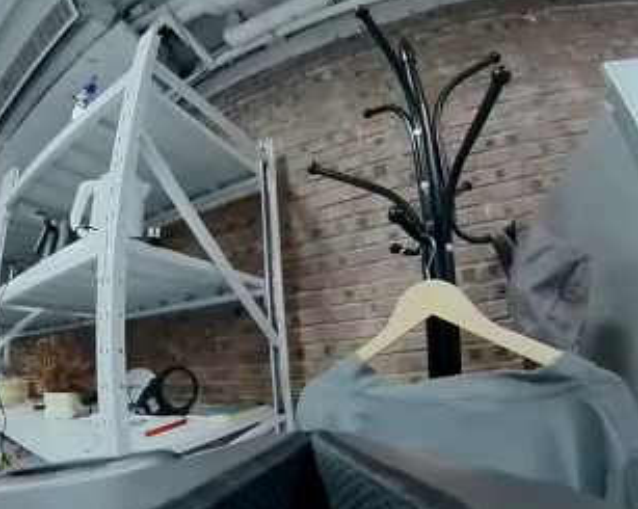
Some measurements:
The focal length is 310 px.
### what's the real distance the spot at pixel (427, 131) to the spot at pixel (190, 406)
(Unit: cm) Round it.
Best guess: 99 cm.

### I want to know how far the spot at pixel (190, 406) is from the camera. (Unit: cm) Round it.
Around 90 cm.

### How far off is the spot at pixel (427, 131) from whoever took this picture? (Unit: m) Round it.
Close to 0.51 m.

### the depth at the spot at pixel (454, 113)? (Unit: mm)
The camera is 1049 mm from the spot at pixel (454, 113).

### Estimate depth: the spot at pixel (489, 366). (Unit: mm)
830 mm from the camera.

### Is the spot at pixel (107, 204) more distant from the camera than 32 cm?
yes

